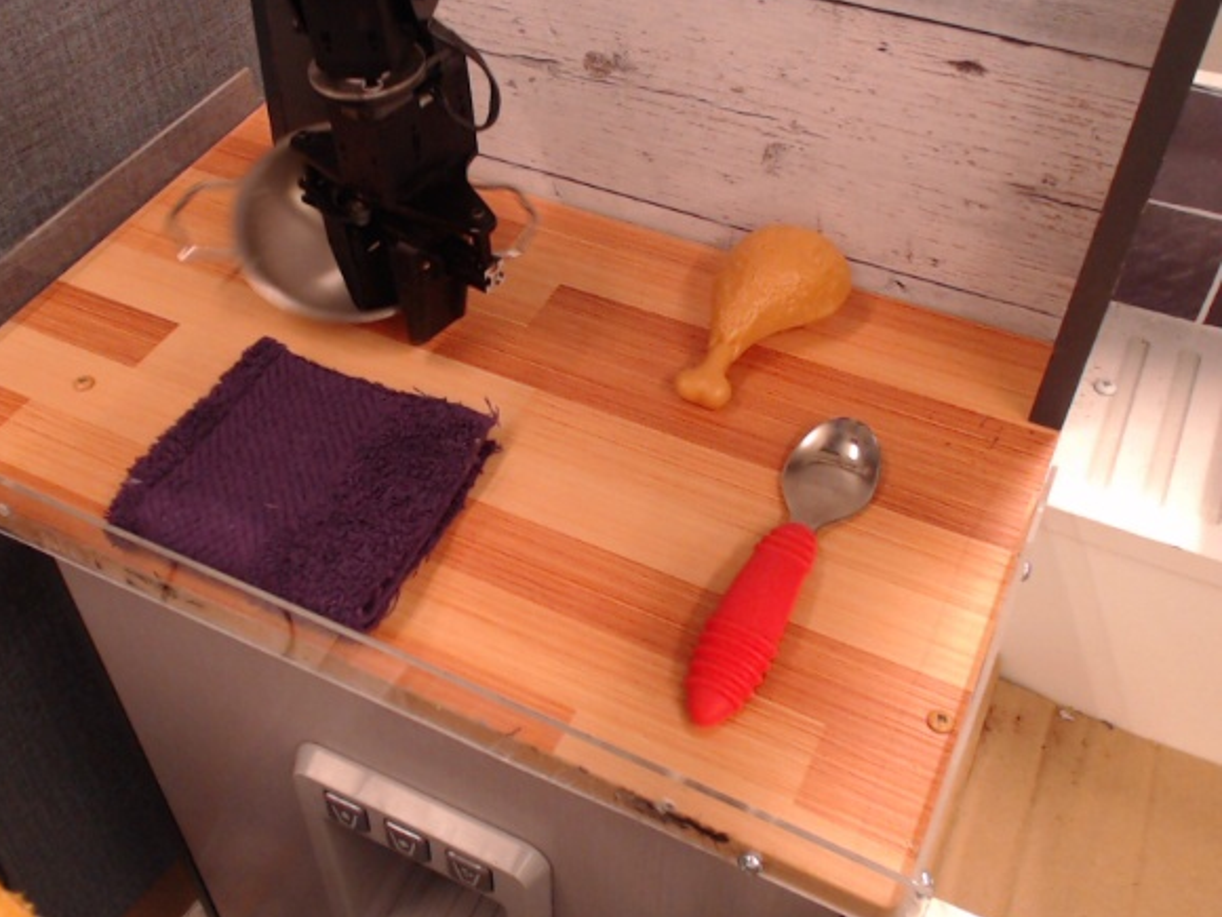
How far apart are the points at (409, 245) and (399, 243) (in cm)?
0.7
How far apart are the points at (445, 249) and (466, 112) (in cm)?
5.1
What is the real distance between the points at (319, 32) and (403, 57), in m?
0.030
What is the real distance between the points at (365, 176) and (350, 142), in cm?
1.3
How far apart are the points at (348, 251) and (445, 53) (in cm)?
9.0
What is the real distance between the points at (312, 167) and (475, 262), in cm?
9.0
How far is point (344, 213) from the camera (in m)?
0.487
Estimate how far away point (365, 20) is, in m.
0.416
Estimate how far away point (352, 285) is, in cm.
51.2
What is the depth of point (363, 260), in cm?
50.6
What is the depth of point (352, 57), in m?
0.427
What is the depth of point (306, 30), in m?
0.436
